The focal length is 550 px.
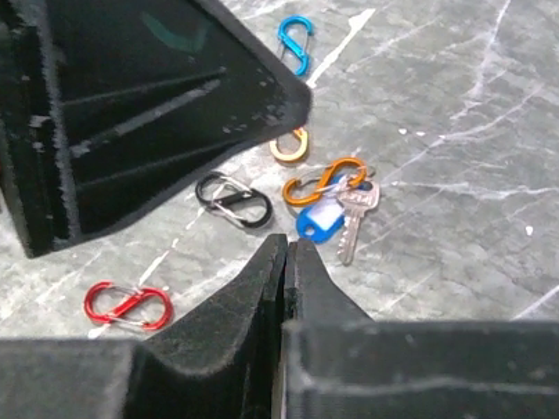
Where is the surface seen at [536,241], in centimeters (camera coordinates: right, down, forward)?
(14.2, 1.8, 29.3)

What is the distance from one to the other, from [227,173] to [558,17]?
0.24 metres

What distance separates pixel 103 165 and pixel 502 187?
24.9cm

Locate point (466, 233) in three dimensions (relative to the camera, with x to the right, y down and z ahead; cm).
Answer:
(10.5, 1.3, 30.1)

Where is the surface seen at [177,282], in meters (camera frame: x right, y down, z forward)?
(-0.057, 0.041, 0.315)

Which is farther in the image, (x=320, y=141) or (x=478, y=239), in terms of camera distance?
(x=320, y=141)

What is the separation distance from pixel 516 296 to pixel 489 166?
3.05 inches

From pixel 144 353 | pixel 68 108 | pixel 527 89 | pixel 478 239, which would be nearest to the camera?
pixel 144 353

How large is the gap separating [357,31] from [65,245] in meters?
0.29

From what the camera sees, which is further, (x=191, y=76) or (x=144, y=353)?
(x=191, y=76)

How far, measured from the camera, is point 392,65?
34.9 centimetres

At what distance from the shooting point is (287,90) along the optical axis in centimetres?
15.0

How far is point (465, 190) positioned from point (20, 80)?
26.6 centimetres

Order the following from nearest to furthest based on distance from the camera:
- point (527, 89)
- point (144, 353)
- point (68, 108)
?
point (144, 353) < point (68, 108) < point (527, 89)

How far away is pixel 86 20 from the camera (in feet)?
0.34

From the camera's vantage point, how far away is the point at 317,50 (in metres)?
0.36

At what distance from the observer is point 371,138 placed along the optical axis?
33.1 centimetres

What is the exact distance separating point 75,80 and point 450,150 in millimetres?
255

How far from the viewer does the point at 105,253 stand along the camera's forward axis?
1.076 feet

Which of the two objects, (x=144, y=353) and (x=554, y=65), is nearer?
(x=144, y=353)

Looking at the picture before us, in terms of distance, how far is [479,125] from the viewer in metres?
0.32

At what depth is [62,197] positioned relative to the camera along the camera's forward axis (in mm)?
109

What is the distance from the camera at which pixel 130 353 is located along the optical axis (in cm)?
4.0
